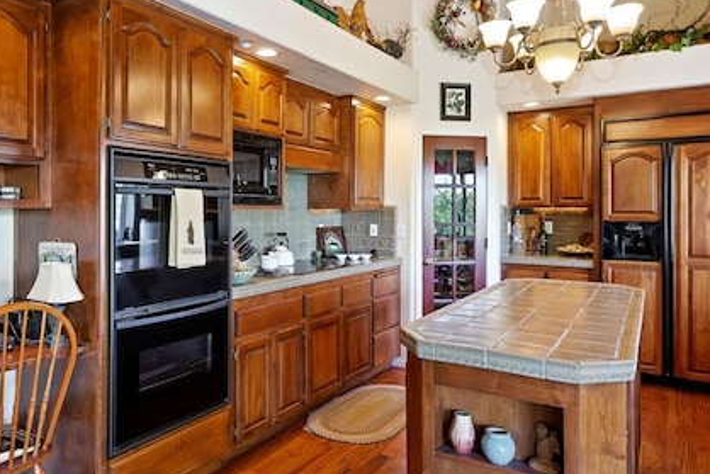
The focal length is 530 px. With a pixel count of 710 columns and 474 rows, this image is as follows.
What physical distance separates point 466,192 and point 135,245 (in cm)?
317

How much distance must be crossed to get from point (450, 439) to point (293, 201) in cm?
279

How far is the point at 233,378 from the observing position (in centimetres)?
283

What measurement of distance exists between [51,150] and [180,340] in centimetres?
105

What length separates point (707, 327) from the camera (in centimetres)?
432

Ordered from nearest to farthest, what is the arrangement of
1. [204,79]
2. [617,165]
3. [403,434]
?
[204,79], [403,434], [617,165]

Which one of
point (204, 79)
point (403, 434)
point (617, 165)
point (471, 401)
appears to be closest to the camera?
point (471, 401)

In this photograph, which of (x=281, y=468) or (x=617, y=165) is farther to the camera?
(x=617, y=165)

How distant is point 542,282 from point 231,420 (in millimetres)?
1846

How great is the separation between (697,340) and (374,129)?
9.49ft

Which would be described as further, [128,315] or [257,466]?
[257,466]

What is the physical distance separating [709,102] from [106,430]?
14.9ft

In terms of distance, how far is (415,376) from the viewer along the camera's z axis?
1.81 meters

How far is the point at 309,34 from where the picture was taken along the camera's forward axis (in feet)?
10.4

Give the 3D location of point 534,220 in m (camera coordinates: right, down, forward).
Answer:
(1.70, -0.18, 5.44)

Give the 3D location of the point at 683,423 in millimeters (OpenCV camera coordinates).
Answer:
(2050, 1172, 3755)

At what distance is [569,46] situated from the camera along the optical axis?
8.54 feet

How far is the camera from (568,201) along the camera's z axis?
494 cm

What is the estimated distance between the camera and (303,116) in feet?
12.5

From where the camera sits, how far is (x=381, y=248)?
4.78 m

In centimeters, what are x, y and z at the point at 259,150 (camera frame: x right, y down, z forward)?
(-62, -55, 332)

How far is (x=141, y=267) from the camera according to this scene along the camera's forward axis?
2.28 m

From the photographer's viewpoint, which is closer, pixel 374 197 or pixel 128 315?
pixel 128 315
